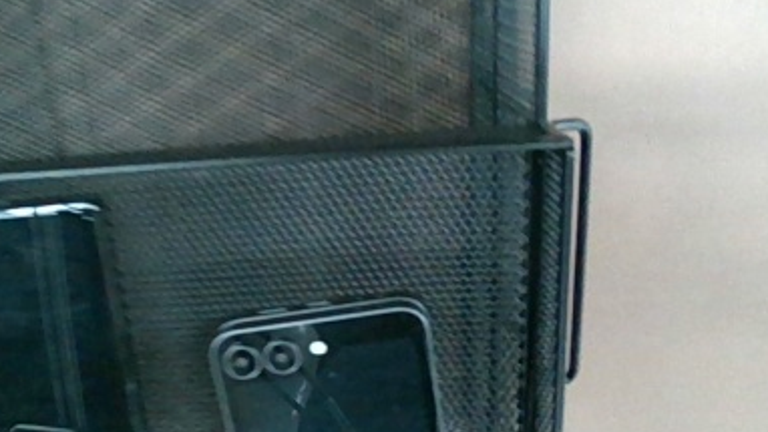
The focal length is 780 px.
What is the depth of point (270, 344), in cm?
26.4
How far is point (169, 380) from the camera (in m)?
0.268
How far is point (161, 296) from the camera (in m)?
0.258
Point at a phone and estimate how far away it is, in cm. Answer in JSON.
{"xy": [328, 388], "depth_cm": 26.8}
